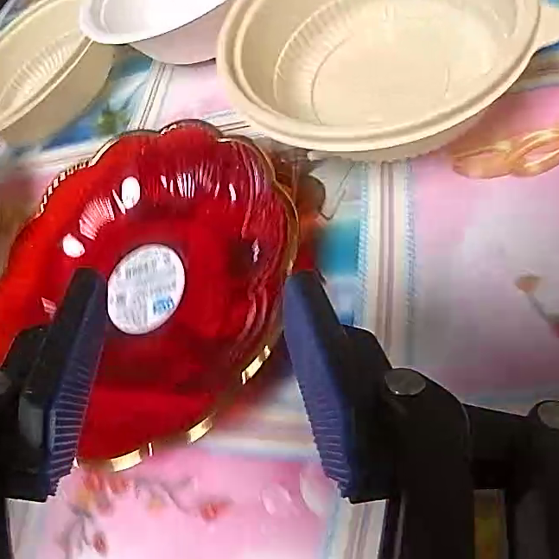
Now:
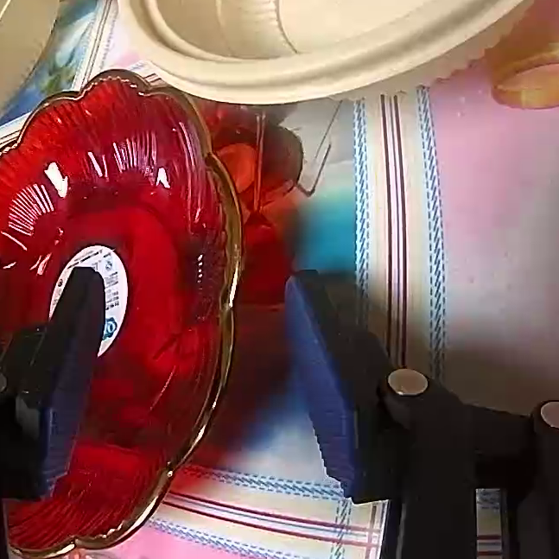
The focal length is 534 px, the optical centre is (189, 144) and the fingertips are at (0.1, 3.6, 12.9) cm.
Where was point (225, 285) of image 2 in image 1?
[281, 265]
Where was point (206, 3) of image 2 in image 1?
[268, 76]
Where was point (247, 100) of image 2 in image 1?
[305, 146]
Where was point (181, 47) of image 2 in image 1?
[259, 103]
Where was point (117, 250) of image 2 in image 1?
[174, 249]
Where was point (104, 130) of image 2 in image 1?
[177, 161]
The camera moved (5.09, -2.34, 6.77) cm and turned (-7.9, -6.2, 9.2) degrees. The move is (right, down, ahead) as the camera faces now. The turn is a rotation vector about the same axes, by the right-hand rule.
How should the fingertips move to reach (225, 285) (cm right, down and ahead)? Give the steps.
Same point in image 1: (281, 265)
Lens distortion: small
With the camera's turn undone = (281, 265) rotated by (7.9, 6.2, -9.2) degrees = (352, 171)
Disparity in x = 352 - 225 = 127 px
Pixels from centre = 352 - 189 = 163 px
Depth = (focal length · move right - pixels from centre · move ahead) / disparity = (534 · 5.09 - 163 · 6.77) / 127 = (2718.06 - 1103.51) / 127 = 1614.55 / 127 = 12.7 cm
Right of the camera = (x - centre x) · depth / focal length = (225 - 189) · 12.7 / 534 = 0.9 cm
Down from the camera = (y - centre y) · depth / focal length = (285 - 144) · 12.7 / 534 = 3.4 cm
Offset = (right, down, depth) - fingertips = (0.9, 3.4, 12.7) - (0.1, 3.6, 12.9) = (0.8, -0.2, -0.2) cm
Between the fingers? yes
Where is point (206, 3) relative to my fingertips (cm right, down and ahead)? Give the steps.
Same point in image 1: (268, 76)
Lens distortion: small
With the camera's turn undone = (268, 76) rotated by (7.9, 6.2, -9.2) degrees = (313, -20)
Disparity in x = 313 - 206 = 107 px
Pixels from centre = 313 - 189 = 124 px
Depth = (focal length · move right - pixels from centre · move ahead) / disparity = (534 · 5.09 - 124 · 6.77) / 107 = (2718.06 - 839.48) / 107 = 1878.58 / 107 = 17.6 cm
Right of the camera ≈ 0.6 cm
Down from the camera ≈ -4.8 cm
Offset = (right, down, depth) - fingertips = (0.6, -4.8, 17.6) - (0.1, 3.6, 12.9) = (0.5, -8.4, 4.7) cm
Between the fingers? no
